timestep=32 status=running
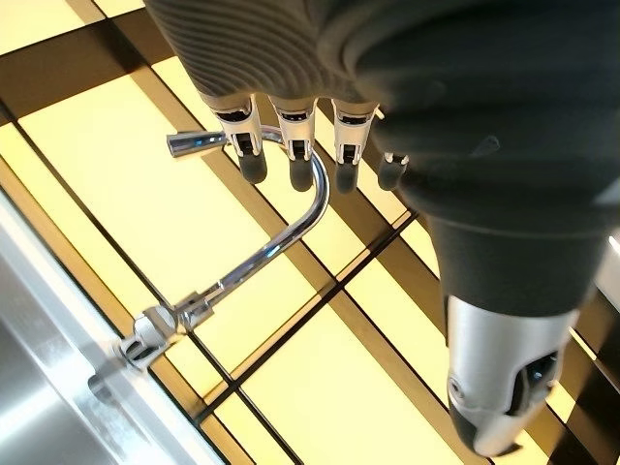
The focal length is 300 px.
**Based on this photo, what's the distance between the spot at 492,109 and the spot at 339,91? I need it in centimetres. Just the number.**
4.2

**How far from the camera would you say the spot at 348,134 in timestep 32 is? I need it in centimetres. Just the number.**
16.3

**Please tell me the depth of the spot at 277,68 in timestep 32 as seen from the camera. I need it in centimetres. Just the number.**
7.5

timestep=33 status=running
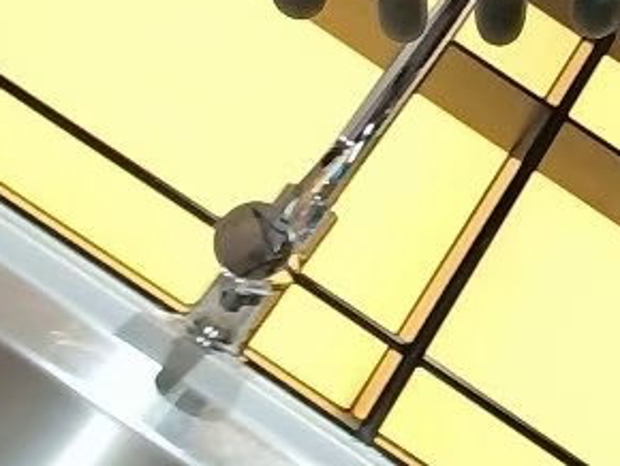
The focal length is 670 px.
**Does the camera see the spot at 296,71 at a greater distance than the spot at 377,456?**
yes

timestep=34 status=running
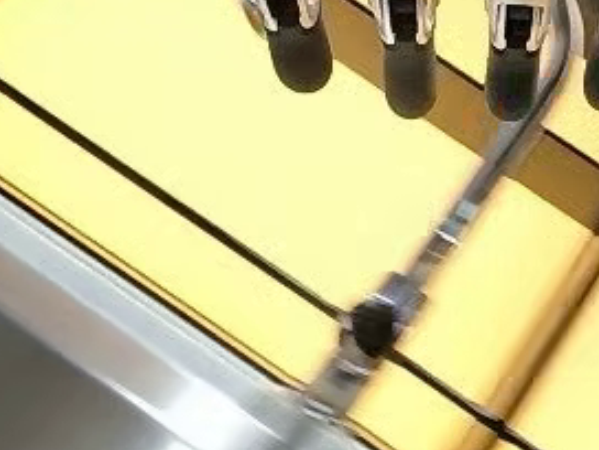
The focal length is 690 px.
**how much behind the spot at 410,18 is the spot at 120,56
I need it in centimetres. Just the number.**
50.2

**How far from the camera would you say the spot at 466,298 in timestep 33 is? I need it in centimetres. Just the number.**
74.5

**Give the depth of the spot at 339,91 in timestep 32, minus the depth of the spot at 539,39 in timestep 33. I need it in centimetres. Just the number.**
-69.1

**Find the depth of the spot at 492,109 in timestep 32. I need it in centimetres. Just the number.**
5.1

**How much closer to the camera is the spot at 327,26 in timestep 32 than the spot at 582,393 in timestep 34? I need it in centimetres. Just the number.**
51.1

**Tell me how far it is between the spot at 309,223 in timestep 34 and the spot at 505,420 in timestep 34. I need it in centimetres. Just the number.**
24.5

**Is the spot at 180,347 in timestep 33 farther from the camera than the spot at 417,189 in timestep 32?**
yes

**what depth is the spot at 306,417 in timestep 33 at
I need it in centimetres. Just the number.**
46.4

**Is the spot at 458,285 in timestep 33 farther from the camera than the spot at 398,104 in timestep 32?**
yes

